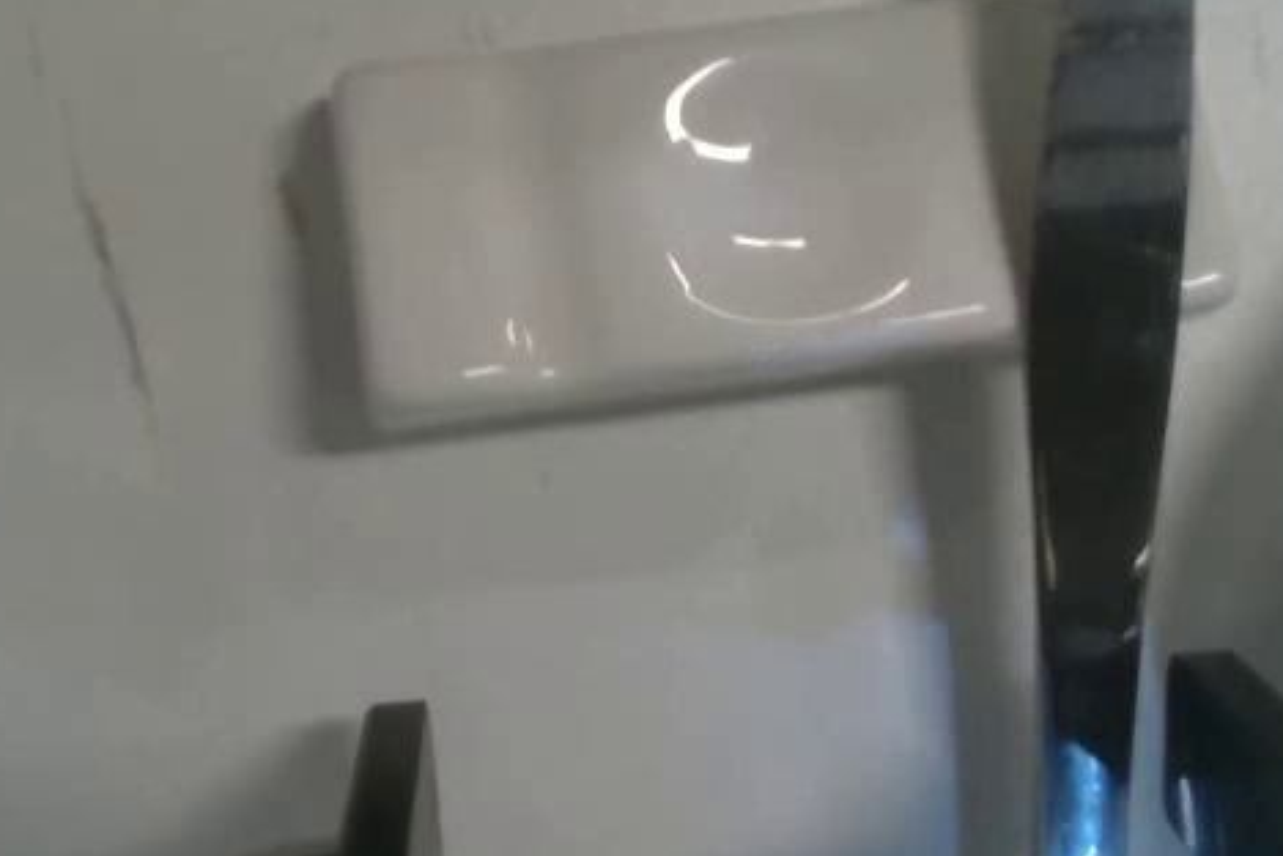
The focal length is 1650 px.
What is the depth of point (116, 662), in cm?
20.8
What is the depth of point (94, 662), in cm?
20.7
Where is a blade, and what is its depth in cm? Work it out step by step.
Pixel: (1111, 196)
Opposite edges: (1029, 376), (1168, 388)
Apparent size = √((1168 - 1029)² + (388 - 376)²) = 140 px
Actual size ≈ 1.6 cm
Distance from the camera = focal length · actual size / apparent size = 1650 · 1.6 / 140 = 18.9 cm
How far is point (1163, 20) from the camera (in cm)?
19.3
